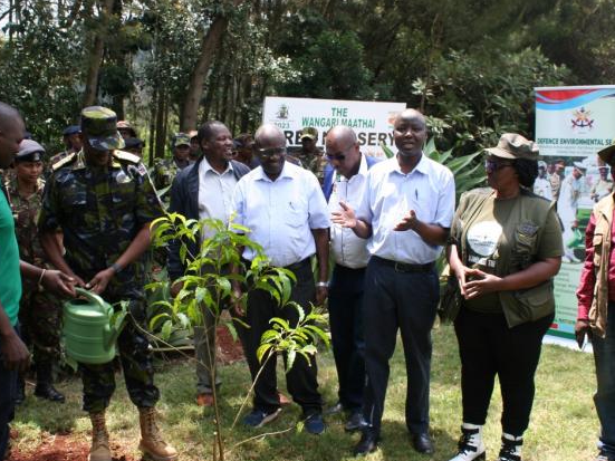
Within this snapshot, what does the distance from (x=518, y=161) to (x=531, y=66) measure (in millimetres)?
11984

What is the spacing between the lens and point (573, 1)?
1889 cm

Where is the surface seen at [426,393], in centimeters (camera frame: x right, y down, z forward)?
(73, 100, 425)

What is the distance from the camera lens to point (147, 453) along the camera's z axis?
3979 mm

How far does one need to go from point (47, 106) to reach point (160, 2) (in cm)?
431

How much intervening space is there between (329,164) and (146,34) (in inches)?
308

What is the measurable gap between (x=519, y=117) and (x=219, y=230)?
38.1 feet

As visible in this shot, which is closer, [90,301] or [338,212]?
[90,301]

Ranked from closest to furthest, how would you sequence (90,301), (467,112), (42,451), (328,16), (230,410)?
(90,301), (42,451), (230,410), (467,112), (328,16)

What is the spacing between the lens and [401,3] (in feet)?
64.6

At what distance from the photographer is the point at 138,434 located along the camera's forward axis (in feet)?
14.2

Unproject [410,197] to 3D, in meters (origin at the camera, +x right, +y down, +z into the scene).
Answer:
(0.61, -0.20, 4.08)

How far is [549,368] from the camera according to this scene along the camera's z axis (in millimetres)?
5983

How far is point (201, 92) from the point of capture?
13749mm

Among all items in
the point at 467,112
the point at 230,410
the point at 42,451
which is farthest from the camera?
the point at 467,112

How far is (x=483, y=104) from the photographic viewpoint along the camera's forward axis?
14191 mm

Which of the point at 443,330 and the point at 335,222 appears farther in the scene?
the point at 443,330

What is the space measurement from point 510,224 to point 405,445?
5.10ft

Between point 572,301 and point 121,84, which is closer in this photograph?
point 572,301

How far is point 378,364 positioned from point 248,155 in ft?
13.4

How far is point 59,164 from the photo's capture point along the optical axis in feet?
12.4

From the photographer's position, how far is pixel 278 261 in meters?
4.35

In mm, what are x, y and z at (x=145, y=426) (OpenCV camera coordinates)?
(-935, 1134, 3930)
